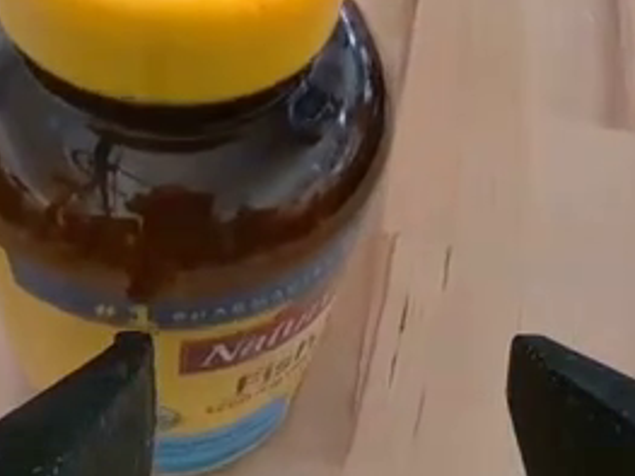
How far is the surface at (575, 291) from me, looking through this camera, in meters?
0.238 m
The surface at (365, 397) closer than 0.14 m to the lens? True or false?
False
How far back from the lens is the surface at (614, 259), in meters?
0.247 m
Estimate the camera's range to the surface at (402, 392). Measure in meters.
0.211 m
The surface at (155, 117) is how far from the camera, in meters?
0.097 m
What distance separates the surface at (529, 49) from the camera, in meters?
0.293 m
